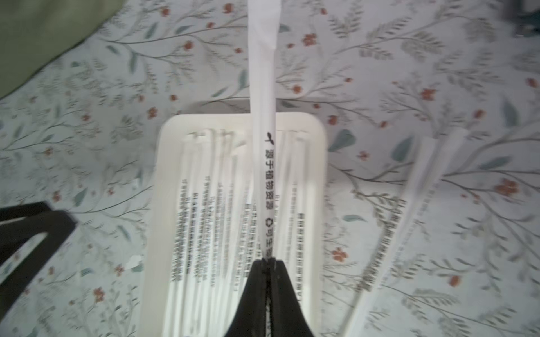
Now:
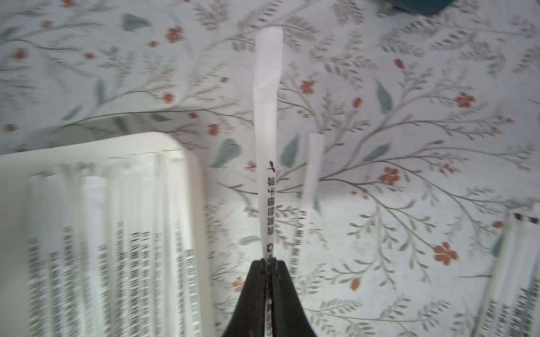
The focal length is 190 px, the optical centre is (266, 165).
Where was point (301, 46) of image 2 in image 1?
[426, 58]
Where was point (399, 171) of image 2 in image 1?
[518, 185]
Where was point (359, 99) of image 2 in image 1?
[481, 111]
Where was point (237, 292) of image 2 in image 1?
[335, 260]
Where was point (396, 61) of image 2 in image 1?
[528, 80]
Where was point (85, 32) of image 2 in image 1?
[237, 33]
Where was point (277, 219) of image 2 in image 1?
[382, 205]
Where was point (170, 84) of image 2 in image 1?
[300, 78]
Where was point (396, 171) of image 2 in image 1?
[514, 184]
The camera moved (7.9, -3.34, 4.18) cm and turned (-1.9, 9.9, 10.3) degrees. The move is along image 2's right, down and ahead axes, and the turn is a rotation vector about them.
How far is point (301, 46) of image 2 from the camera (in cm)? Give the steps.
Match in image 1: (426, 58)
Lens distortion: small, but non-square pixels can throw off triangulation
Estimated depth ≈ 18.1 cm
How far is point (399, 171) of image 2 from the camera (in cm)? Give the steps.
Match in image 1: (518, 185)
Lens distortion: small
With the camera's turn undone = (518, 185) rotated by (1.9, -9.9, -10.3) degrees = (443, 141)
Shift in x = 443 - 399 = 44 px
Pixels from centre = 443 - 266 = 177 px
Depth = (focal length * move right - pixels from centre * move ahead) / shift = (190 * 7.9 - 177 * 4.18) / 44 = (1501 - 739.86) / 44 = 761.14 / 44 = 17.3 cm
